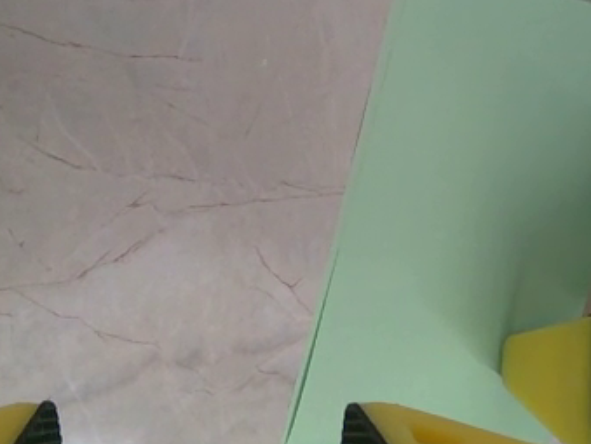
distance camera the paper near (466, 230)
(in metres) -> ~0.213 metres
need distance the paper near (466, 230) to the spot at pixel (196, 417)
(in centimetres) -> ~9.9 centimetres
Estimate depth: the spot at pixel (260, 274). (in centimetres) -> ~16.9 centimetres
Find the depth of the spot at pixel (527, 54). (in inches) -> ~8.5 inches
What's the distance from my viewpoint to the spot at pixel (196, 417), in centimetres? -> ~16.6 centimetres
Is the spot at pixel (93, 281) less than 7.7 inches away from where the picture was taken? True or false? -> True
